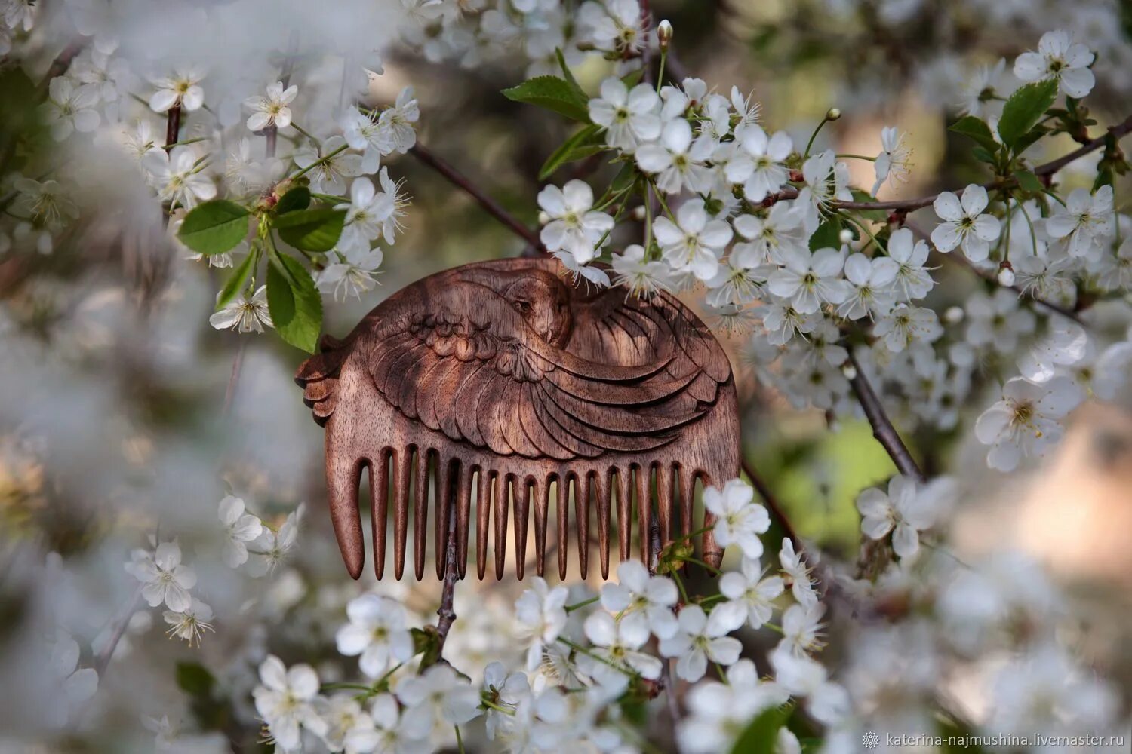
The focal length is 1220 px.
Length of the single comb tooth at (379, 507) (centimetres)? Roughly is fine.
Approx. 3 cm.

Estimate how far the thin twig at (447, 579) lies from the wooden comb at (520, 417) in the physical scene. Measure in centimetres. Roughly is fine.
Approx. 5 cm.

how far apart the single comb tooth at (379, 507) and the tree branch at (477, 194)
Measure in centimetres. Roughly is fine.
Approx. 11 cm.

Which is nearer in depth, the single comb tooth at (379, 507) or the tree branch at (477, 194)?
The single comb tooth.

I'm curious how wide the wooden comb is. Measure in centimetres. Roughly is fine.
Approx. 11 cm.

